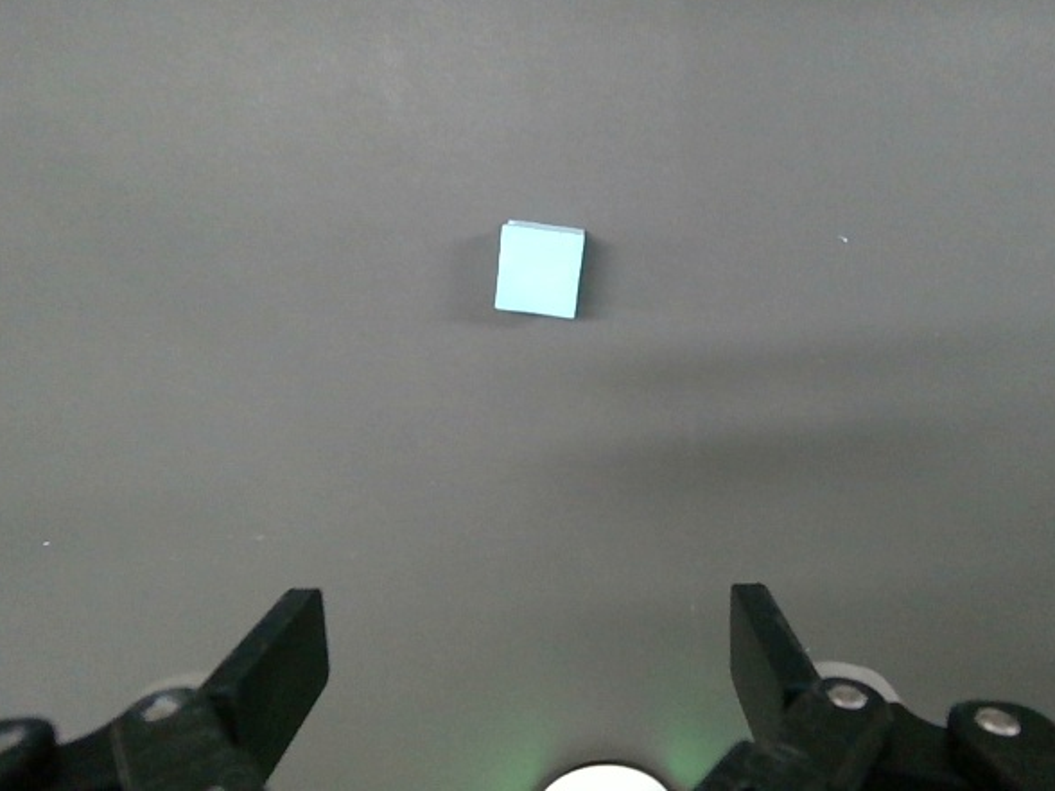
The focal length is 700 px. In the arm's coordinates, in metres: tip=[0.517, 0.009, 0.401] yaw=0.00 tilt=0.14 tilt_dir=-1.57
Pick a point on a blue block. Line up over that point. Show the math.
Blue block: pixel (539, 266)
Going straight down, the gripper lands at: (561, 330)
Error right in the image: about -0.013 m
Error up in the image: about 0.056 m
Image right, in the arm's axes = (cos(yaw), sin(yaw)) = (cos(0.00), sin(0.00)) = (1.000, 0.000)
Image up, in the arm's axes = (-sin(yaw), cos(yaw)) = (0.000, 1.000)
Move = error right * image right + error up * image up = -0.013 * (1.000, 0.000) + 0.056 * (0.000, 1.000) = (-0.013, 0.056) m
Goal = tip + move = (0.517, 0.009) + (-0.013, 0.056) = (0.504, 0.065) m
Length of the move = sqrt((-0.013)^2 + 0.056^2) = 0.057 m
Lined up before moving (within 0.02 m)? 0.057 >= 0.02, so no
